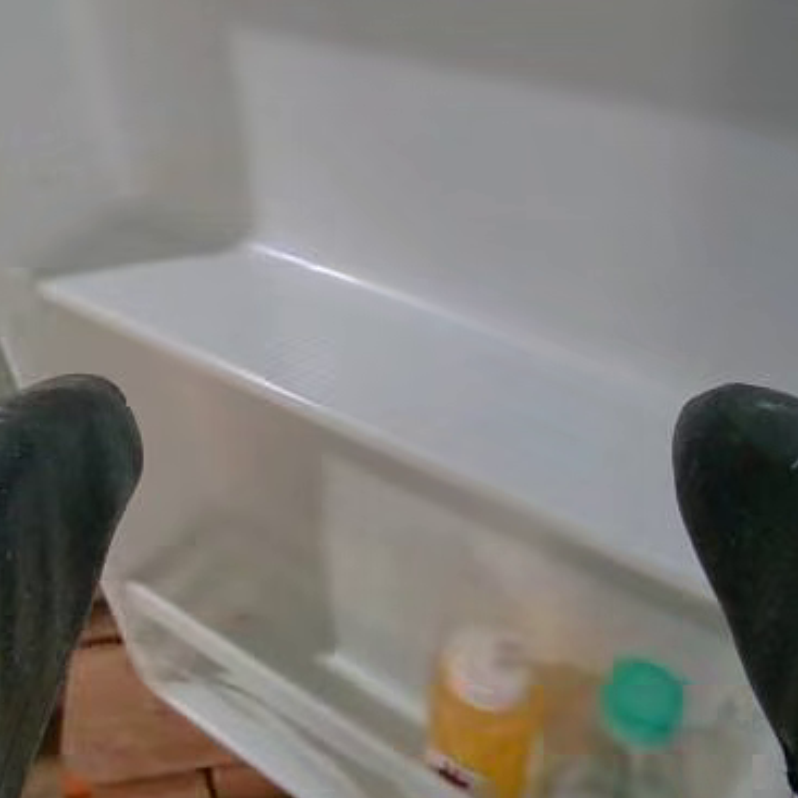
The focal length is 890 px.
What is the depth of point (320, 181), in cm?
37.0
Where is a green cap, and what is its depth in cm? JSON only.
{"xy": [642, 696], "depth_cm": 36.8}
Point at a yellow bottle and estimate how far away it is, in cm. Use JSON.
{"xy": [488, 688], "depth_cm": 43.0}
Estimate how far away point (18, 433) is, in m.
0.075
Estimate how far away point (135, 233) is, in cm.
42.6
